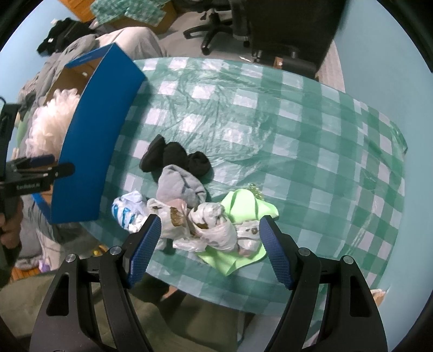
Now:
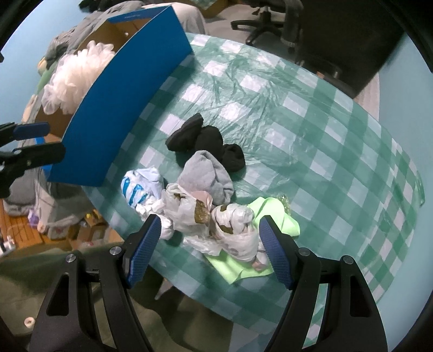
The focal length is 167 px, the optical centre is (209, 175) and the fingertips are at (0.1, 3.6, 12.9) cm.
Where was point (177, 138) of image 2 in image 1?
[146, 160]
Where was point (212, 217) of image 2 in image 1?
[189, 218]
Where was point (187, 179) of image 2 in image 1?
[162, 192]
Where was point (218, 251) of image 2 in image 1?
[203, 247]
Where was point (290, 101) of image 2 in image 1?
[240, 97]
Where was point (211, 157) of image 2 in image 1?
[178, 169]
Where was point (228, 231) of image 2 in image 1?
[204, 227]
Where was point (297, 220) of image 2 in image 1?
[272, 203]
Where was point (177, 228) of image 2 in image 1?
[164, 235]
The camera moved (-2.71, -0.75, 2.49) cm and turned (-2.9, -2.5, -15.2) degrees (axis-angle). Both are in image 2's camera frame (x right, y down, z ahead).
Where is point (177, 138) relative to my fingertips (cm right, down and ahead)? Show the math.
In image 1: (146, 160)
Lens distortion: too large to triangulate
Estimated depth ~ 18.3 cm
Right of the camera ~ -3.7 cm
Down from the camera ~ -4.2 cm
From the fingertips = (right, down, depth) - fingertips = (-3.7, -4.2, 18.3) - (0.1, 3.6, 12.9) = (-3.8, -7.8, 5.4) cm
Between the fingers? no
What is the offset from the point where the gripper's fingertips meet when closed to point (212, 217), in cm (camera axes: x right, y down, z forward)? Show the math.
In image 1: (189, 218)
Lens distortion: small
Corrected for the turn = (189, 218) rotated by (2.9, 2.5, 15.2) degrees = (187, 203)
Parallax in x = 187 - 212 = -25 px
Pixels from centre = 187 - 209 = -22 px
Depth = (focal length * move right - pixels from centre * move ahead) / parallax = (167 * (-2.71) - (-22) * 2.49) / (-25) = (-452.57 - (-54.78)) / (-25) = -397.79 / (-25) = 15.9 cm
Right of the camera = (x - centre x) * depth / focal length = (212 - 209) * 15.9 / 167 = 0.3 cm
Down from the camera = (y - centre y) * depth / focal length = (217 - 175) * 15.9 / 167 = 4.0 cm
From the fingertips = (right, down, depth) - fingertips = (0.3, 4.0, 15.9) - (0.1, 3.6, 12.9) = (0.2, 0.4, 3.0) cm
Between the fingers? no
